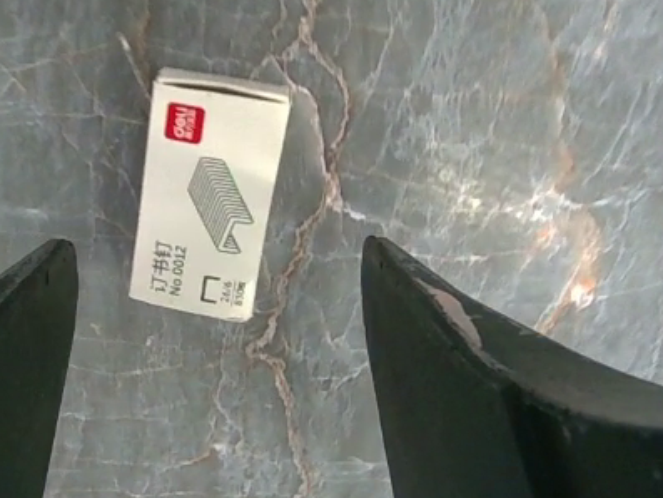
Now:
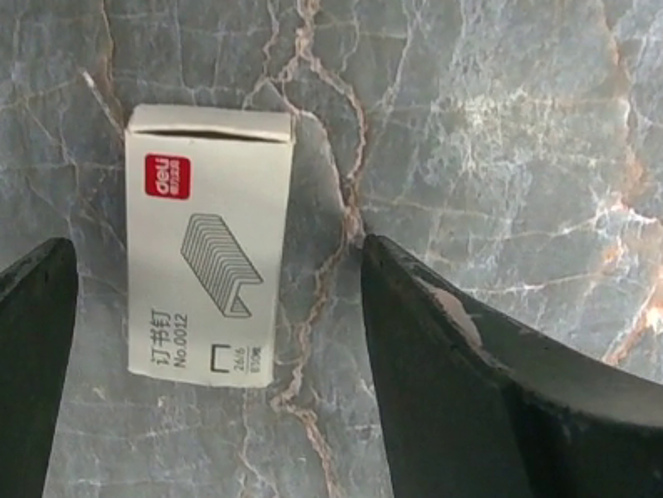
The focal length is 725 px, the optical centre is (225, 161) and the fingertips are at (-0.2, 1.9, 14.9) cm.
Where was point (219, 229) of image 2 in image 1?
[222, 172]
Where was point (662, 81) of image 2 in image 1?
[590, 87]
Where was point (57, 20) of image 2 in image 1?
out of view
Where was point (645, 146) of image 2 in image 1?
[575, 141]
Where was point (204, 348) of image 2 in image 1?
[197, 279]
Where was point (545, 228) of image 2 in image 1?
[491, 205]
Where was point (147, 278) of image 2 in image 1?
[156, 212]
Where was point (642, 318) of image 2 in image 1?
[567, 293]
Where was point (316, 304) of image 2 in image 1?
[294, 259]
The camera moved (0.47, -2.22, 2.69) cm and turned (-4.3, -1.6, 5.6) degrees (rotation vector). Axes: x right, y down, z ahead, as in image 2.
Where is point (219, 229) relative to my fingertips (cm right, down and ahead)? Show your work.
Match in image 1: (222, 172)
Lens distortion: small
Without the rotation = (222, 172) rotated by (4.3, 1.6, -5.6) degrees = (241, 117)
Parallax in y = 117 − 229 = -112 px
Pixels from centre = 117 − 161 = -44 px
Depth = (focal length × move down − pixels from centre × move ahead) / parallax = (725 × (-2.22) − (-44) × 2.69) / (-112) = (-1609.5 − (-118.36)) / (-112) = -1491.14 / (-112) = 13.3 cm
Right of the camera = (x − centre x) × depth / focal length = (219 − 225) × 13.3 / 725 = -0.1 cm
Down from the camera = (y − centre y) × depth / focal length = (229 − 161) × 13.3 / 725 = 1.2 cm
From the fingertips = (right, down, depth) − fingertips = (-0.1, 1.2, 13.3) − (-0.2, 1.9, 14.9) = (0.1, -0.7, -1.6) cm
If I closed now, would that point be between the fingertips? maybe
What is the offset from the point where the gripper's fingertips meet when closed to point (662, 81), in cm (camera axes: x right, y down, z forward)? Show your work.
Match in image 1: (590, 87)
Lens distortion: small
Without the rotation = (590, 87) rotated by (4.3, 1.6, -5.6) degrees = (609, -7)
Parallax in y = -7 − 81 = -88 px
Pixels from centre = -7 − 161 = -168 px
Depth = (focal length × move down − pixels from centre × move ahead) / parallax = (725 × (-2.22) − (-168) × 2.69) / (-88) = (-1609.5 − (-451.92)) / (-88) = -1157.58 / (-88) = 13.2 cm
Right of the camera = (x − centre x) × depth / focal length = (662 − 225) × 13.2 / 725 = 8.0 cm
Down from the camera = (y − centre y) × depth / focal length = (81 − 161) × 13.2 / 725 = -1.5 cm
From the fingertips = (right, down, depth) − fingertips = (8.0, -1.5, 13.2) − (-0.2, 1.9, 14.9) = (8.2, -3.4, -1.7) cm
If I closed now, would that point be between the fingertips? no
